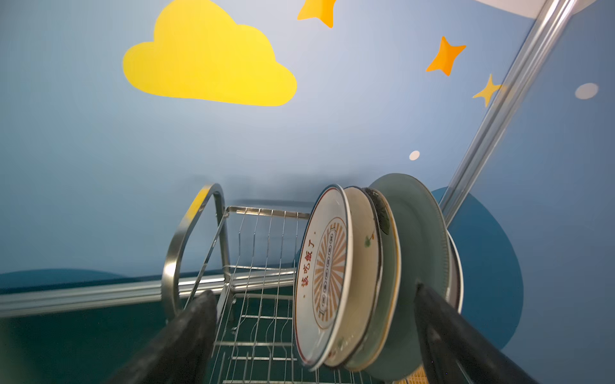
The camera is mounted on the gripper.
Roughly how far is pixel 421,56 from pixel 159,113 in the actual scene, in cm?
46.3 cm.
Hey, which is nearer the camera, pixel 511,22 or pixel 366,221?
Pixel 366,221.
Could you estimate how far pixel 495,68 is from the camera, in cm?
43.8 cm.
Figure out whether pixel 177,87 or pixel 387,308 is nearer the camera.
Pixel 387,308.
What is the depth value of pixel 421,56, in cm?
39.0 cm.
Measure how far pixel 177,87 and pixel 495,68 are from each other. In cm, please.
60.0 cm.
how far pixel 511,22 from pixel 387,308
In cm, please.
51.7 cm.
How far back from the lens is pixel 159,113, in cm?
35.3 cm.
